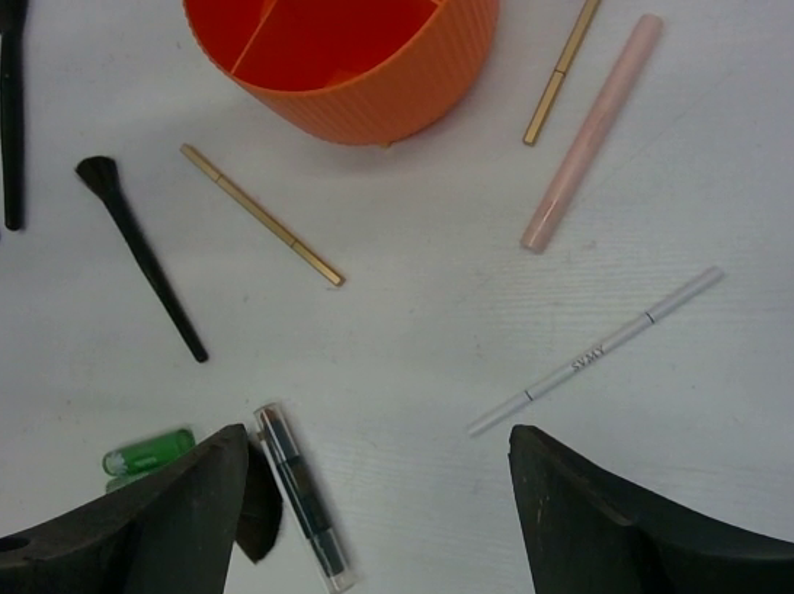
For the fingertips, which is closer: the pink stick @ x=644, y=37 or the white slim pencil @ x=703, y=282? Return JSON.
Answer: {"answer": "white slim pencil"}
